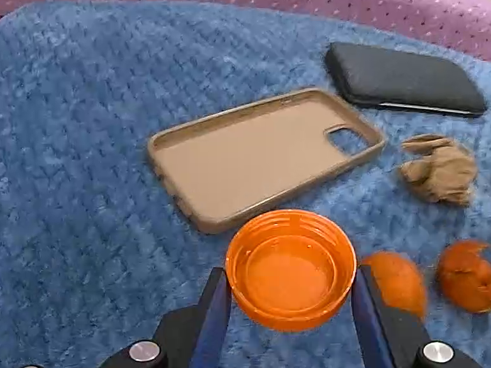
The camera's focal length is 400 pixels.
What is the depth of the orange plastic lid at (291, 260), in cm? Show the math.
Actual span ≈ 3.9 cm
Edges: (266, 328), (310, 211)
Apparent span = √((310 - 266)² + (328 - 211)²) = 125 px
Depth = focal length × actual span / apparent span = 400 × 3.9 / 125 = 12.5 cm
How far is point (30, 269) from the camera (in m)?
0.15
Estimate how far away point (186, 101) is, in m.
0.26
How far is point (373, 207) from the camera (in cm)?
22.6
